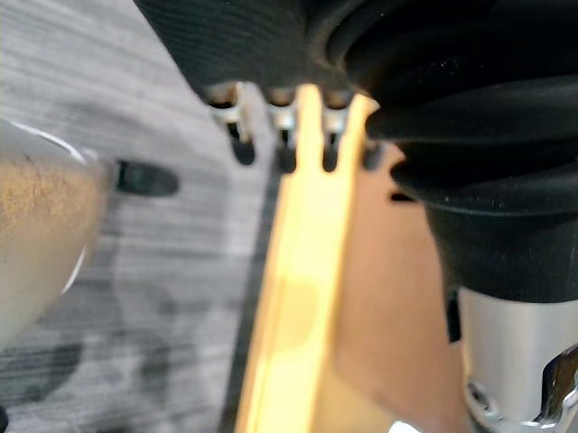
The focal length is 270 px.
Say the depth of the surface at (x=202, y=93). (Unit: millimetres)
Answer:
Approx. 106 mm.
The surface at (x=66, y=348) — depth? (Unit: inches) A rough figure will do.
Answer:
Approx. 19 in.
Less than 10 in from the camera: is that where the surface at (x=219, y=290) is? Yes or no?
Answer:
No.
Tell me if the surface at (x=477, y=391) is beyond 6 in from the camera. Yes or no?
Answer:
No.
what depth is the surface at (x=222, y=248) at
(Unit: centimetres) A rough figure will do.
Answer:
Approx. 63 cm.
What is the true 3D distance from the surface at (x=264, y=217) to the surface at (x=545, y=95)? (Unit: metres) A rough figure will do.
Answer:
Approx. 0.66 m.
